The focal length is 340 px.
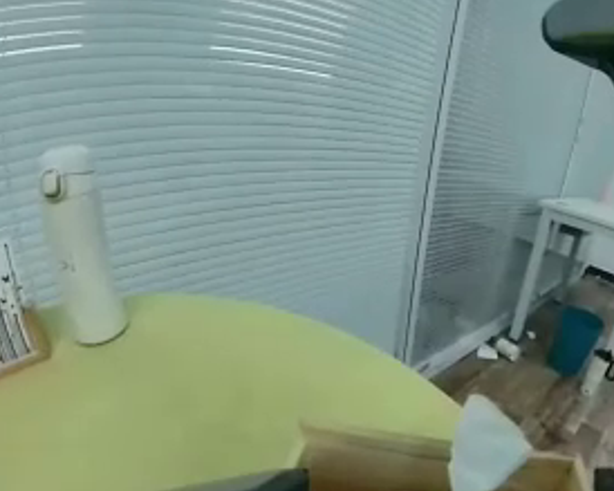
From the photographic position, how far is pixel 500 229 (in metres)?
1.08

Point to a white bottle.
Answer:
(77,247)

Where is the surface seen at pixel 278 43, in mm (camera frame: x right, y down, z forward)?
(-61, -310, 532)

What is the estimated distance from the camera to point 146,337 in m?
0.36

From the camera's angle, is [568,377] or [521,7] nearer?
[521,7]

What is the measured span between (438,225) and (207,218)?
0.60 metres

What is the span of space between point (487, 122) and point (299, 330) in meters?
0.83

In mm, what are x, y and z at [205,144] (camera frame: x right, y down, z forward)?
(-152, -146, 531)

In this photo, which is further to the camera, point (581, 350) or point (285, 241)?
point (581, 350)

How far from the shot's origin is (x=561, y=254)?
1.45 metres

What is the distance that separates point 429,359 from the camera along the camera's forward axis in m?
1.10

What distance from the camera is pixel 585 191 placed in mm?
1439

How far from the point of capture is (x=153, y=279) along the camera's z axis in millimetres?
546

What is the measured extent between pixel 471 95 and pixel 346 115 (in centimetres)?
39.5

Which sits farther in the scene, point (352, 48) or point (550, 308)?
point (550, 308)

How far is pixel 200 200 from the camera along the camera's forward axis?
553 millimetres

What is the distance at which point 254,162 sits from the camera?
581 mm

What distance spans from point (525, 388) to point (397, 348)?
0.60m
